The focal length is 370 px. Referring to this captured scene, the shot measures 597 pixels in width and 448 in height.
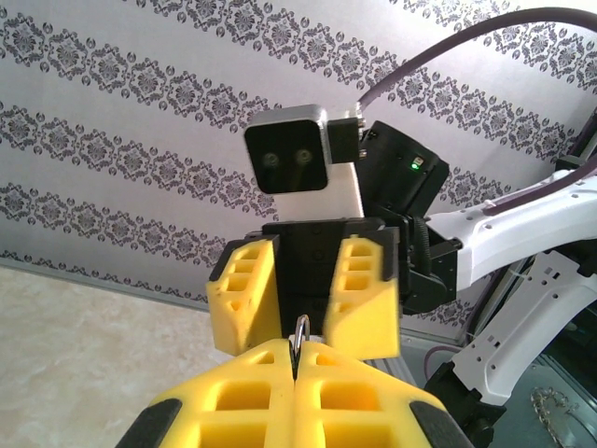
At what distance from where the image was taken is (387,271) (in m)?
0.154

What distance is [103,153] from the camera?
61.5 centimetres

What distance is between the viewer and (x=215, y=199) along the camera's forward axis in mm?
666

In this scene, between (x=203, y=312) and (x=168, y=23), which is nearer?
(x=168, y=23)

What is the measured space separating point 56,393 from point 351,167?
44.8 centimetres

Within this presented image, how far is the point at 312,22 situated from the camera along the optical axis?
567 millimetres

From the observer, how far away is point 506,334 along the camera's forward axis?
435 millimetres

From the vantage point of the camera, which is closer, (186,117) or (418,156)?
(418,156)

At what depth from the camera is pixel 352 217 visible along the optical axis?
0.699 feet

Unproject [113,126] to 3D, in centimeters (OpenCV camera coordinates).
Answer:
(-29.4, -16.5, 59.9)

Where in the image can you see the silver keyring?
(300, 329)

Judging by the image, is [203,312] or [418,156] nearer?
[418,156]

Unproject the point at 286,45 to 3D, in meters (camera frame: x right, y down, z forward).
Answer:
(-0.009, -0.287, 0.576)

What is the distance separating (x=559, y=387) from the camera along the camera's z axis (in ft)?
2.649

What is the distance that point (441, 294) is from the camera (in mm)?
298

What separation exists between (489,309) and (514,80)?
475mm

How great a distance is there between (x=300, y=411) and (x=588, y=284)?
0.452 metres

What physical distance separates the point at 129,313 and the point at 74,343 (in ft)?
0.321
